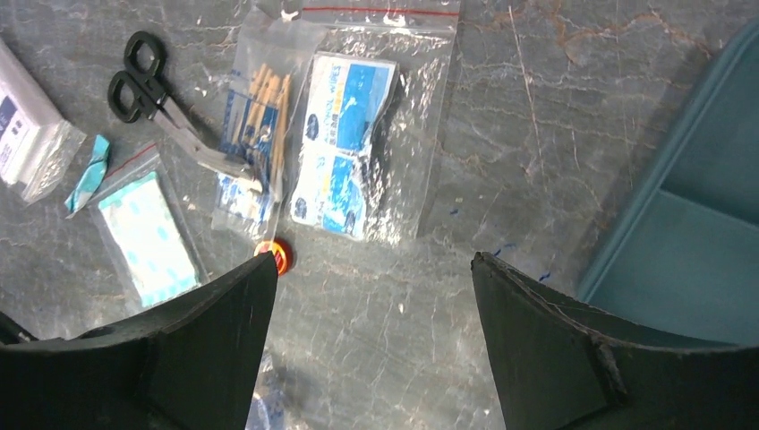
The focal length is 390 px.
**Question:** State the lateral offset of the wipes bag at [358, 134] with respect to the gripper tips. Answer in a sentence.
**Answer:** The arm's lateral step to align the jaws with the wipes bag at [358, 134] is 9 millimetres left.

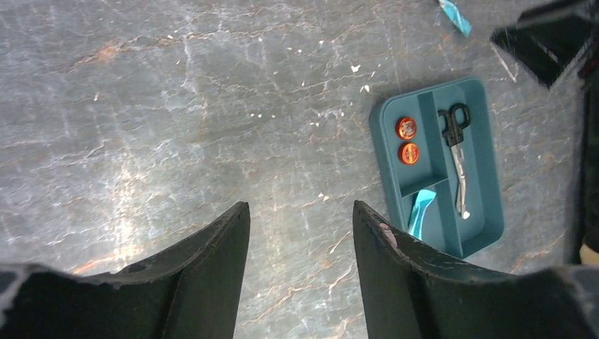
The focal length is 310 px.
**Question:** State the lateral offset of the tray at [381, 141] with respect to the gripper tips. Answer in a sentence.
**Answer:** The arm's lateral step to align the jaws with the tray at [381, 141] is 84 millimetres right.

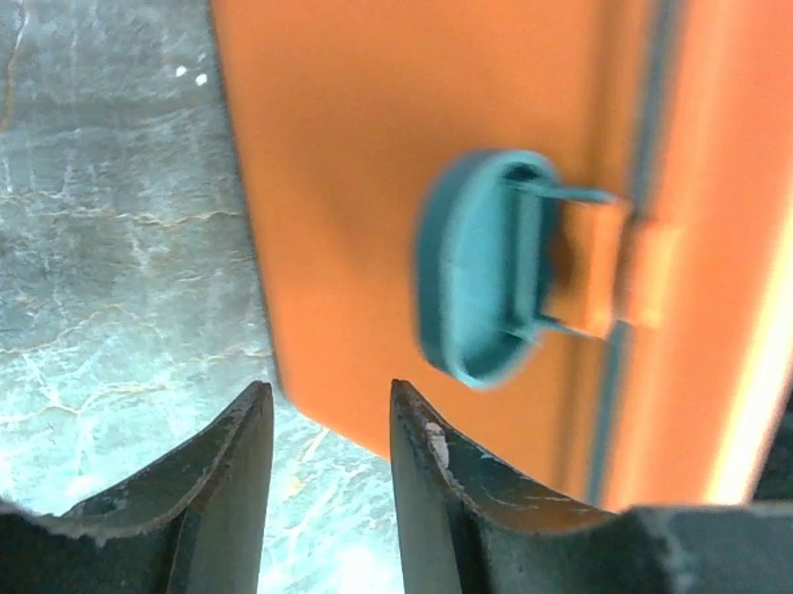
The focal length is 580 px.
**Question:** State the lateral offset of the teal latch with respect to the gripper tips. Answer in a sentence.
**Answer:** The arm's lateral step to align the jaws with the teal latch is 31 millimetres right.

